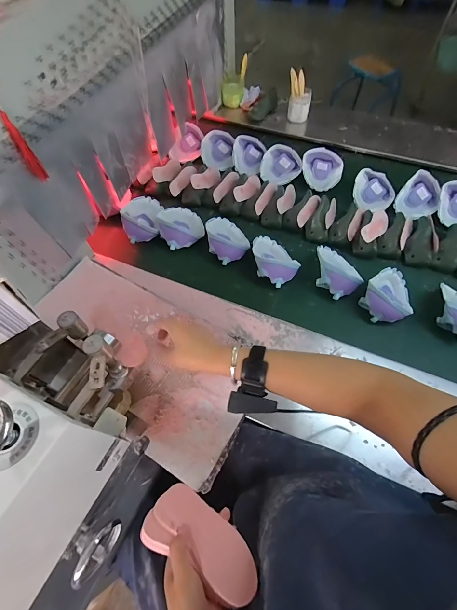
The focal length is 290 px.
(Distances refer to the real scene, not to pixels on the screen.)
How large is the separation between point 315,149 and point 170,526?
1142mm

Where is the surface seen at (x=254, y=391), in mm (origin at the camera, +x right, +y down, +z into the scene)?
(39, 127, 424)

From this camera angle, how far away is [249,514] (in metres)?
0.464

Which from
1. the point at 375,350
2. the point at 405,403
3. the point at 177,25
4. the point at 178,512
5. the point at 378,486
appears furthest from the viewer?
the point at 177,25

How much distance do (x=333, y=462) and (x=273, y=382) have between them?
0.752 ft

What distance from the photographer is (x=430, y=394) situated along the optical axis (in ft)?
1.097

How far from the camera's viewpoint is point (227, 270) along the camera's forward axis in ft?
2.705

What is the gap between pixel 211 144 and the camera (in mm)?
1104

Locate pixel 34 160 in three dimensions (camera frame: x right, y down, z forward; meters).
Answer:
(-0.383, -0.284, 0.594)

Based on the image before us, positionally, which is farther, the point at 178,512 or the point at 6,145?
the point at 6,145

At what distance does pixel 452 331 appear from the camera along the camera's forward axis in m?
0.699

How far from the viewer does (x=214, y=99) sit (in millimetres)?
1166

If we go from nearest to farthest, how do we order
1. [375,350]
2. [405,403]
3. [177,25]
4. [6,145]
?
[405,403]
[6,145]
[375,350]
[177,25]

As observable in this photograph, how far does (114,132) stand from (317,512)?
909 mm

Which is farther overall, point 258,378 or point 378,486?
point 378,486

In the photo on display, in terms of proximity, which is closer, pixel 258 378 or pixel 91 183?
pixel 258 378

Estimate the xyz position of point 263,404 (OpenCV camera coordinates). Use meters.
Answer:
(0.052, 0.146, 0.421)

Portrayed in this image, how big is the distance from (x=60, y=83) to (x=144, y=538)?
819mm

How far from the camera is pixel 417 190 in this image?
3.238 ft

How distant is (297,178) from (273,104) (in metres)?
0.462

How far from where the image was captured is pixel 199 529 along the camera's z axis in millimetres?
380

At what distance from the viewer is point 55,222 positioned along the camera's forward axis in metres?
0.697

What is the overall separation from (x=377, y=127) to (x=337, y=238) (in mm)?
646
